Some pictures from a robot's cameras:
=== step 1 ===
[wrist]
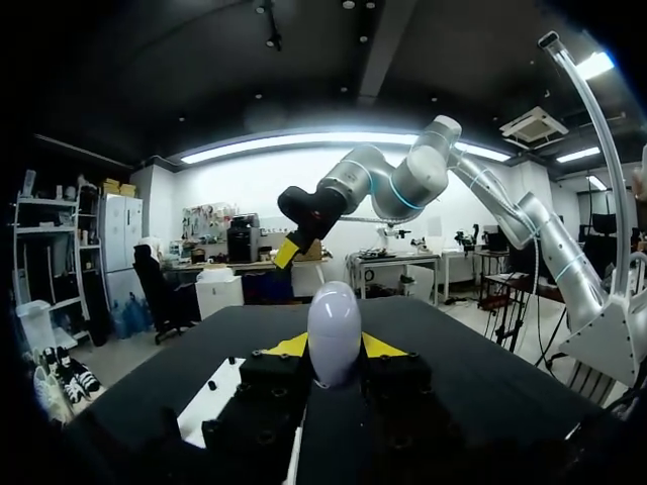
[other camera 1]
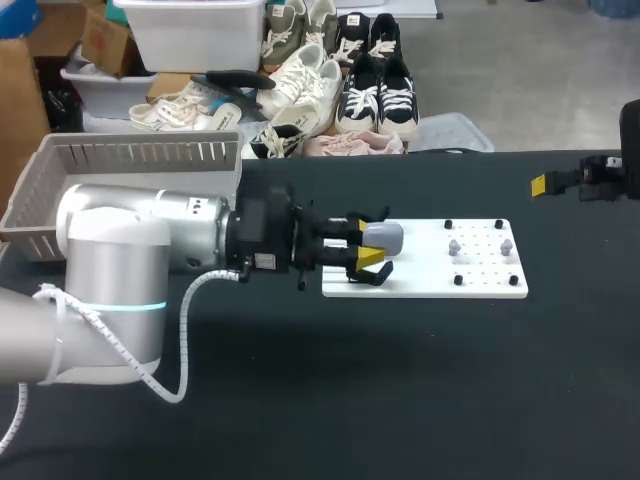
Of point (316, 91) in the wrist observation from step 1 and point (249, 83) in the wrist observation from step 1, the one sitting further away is point (316, 91) in the wrist observation from step 1.
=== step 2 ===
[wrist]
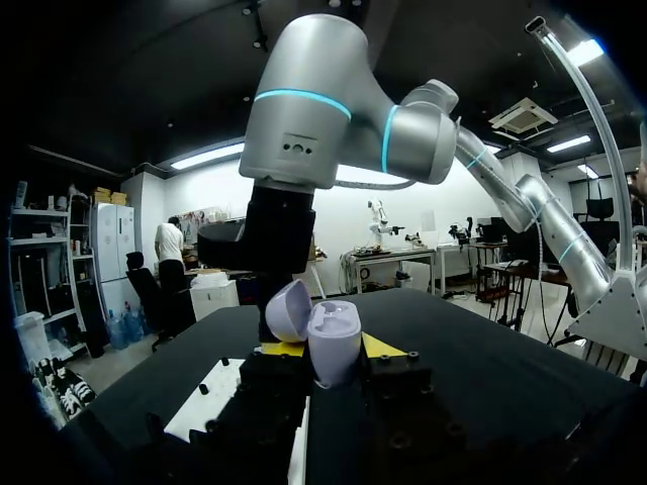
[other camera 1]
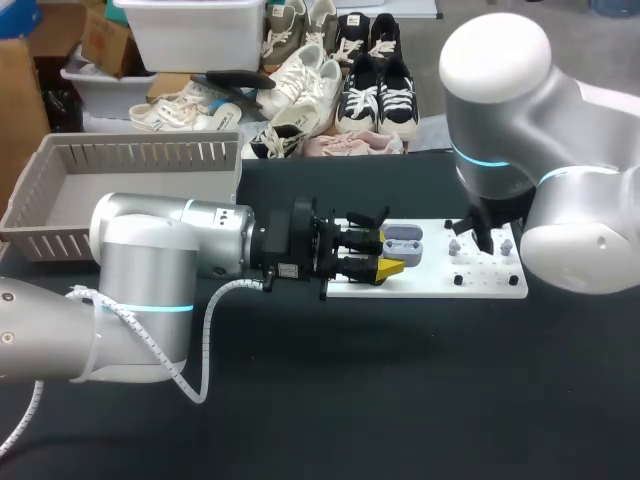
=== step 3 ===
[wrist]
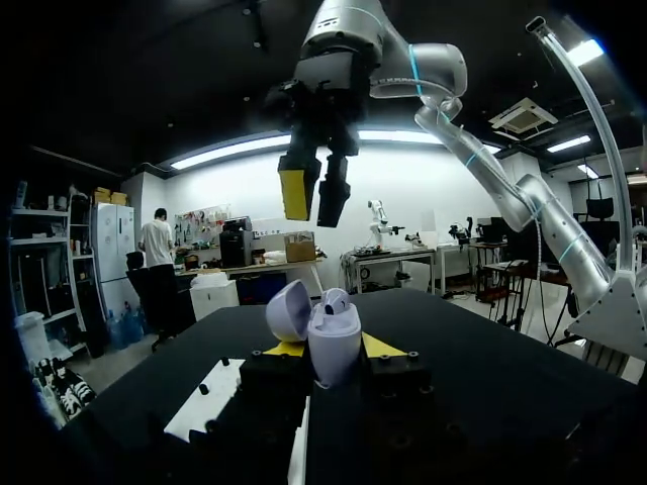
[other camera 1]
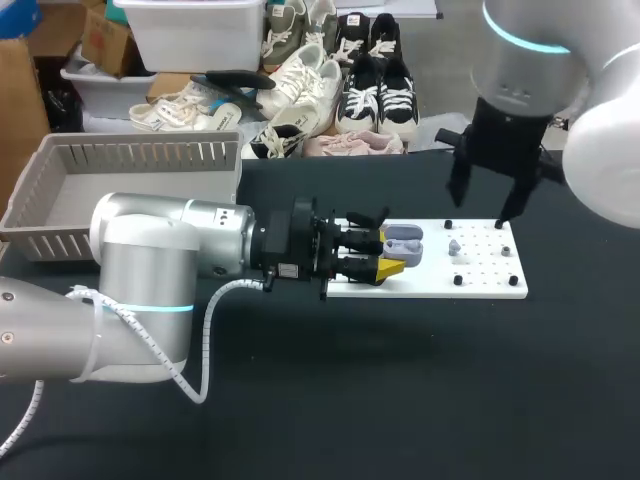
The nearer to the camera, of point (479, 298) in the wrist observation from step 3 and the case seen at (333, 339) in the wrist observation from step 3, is the case seen at (333, 339) in the wrist observation from step 3.
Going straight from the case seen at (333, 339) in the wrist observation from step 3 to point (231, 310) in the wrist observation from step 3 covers 0.65 m.
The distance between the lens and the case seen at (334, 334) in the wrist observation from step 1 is 0.09 m.
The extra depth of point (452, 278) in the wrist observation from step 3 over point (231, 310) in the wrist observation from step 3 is 2.64 m.
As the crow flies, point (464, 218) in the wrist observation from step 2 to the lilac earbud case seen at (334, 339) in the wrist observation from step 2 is 3.91 m.
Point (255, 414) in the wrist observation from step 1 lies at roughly 0.05 m from the camera.
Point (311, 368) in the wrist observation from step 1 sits 0.10 m from the camera.
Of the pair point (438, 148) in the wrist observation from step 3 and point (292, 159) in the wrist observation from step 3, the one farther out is point (438, 148) in the wrist observation from step 3.
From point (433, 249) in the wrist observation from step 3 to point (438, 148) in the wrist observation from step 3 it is 2.21 m.
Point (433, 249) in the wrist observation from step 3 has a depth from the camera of 2.36 m.
